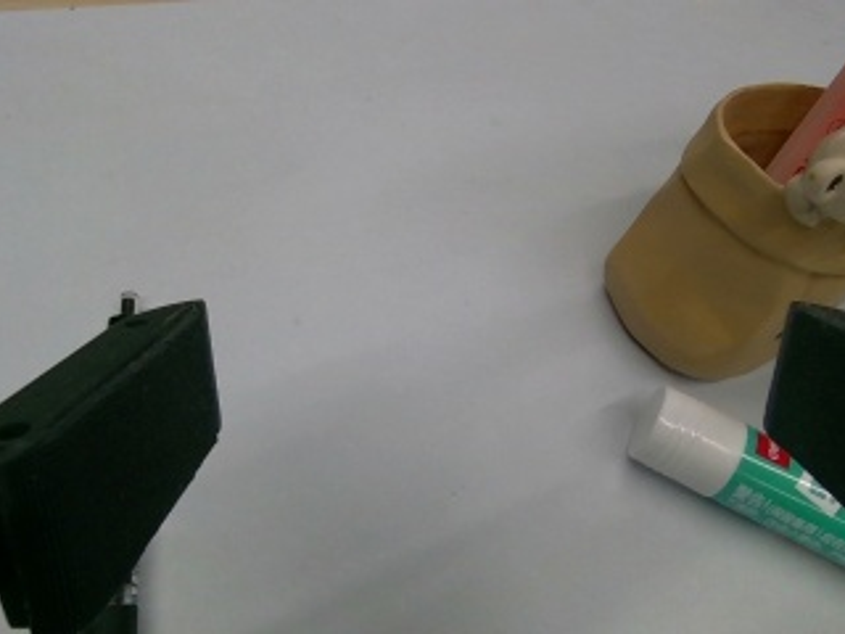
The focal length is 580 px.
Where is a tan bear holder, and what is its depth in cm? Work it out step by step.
Position in the image: (716, 260)
Edges: (672, 176), (841, 297)
Size in pixels = sqrt((841 - 672)**2 + (297 - 176)**2) = 208 px
True size ~ 6.3 cm
Distance from the camera = focal length * true size / size in pixels = 580 * 6.3 / 208 = 17.6 cm
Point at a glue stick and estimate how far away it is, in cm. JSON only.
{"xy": [701, 447], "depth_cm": 16.7}
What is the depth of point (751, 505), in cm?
16.7
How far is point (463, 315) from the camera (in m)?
0.210
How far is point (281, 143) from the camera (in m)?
0.253
